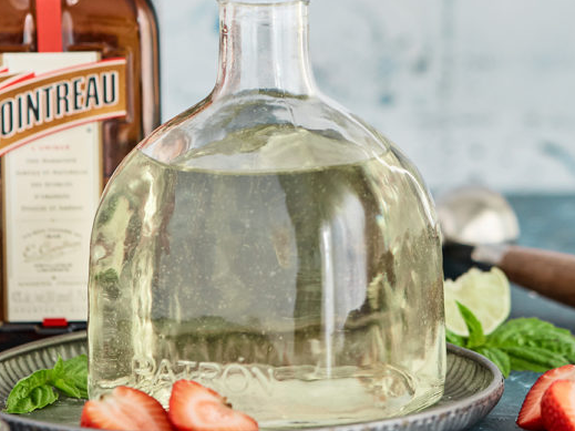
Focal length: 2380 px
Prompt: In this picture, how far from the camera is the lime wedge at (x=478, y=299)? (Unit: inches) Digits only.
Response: 40.6

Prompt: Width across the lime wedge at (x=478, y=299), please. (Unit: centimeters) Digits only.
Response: 3.1

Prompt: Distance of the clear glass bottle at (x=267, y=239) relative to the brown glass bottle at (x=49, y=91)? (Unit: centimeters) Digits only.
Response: 17.1

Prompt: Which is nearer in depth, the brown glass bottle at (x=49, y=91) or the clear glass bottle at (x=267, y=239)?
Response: clear glass bottle

